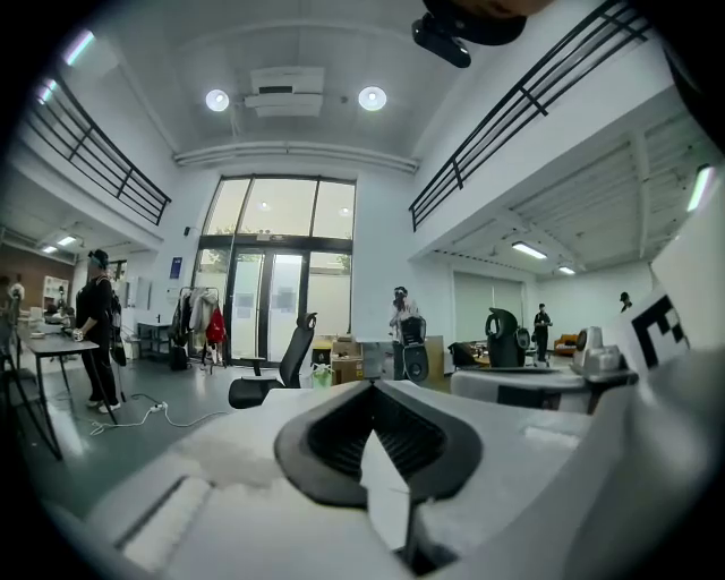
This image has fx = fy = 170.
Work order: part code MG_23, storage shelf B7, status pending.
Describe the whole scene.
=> A wide fisheye view shows a bright, high-ceilinged workspace with tall glass doors, upper-level black railings and several people standing around. A black office chair, a rack of hanging clothes, tables and boxes are spread across the room. A pale surface with a dark, ridged opening fills the foreground.
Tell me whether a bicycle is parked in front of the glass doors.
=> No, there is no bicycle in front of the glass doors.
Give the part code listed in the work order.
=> The part code listed is MG_23.
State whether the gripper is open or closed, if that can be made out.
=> Can't tell from this view
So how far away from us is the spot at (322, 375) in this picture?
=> approximately 0.68 meters
